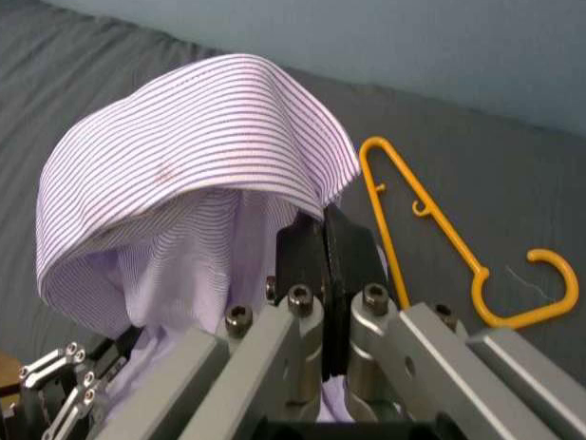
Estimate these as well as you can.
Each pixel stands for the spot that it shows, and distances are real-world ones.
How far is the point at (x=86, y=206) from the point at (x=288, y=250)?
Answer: I get 7.7 centimetres.
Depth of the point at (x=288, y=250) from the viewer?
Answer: 11.0 centimetres, roughly.
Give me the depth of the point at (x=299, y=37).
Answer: It's roughly 61.2 centimetres from the lens.
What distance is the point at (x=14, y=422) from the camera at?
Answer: 27.4 centimetres or so.
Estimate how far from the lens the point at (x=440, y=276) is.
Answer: 39.8 centimetres or so.
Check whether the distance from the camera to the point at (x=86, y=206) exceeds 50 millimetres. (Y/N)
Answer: Y
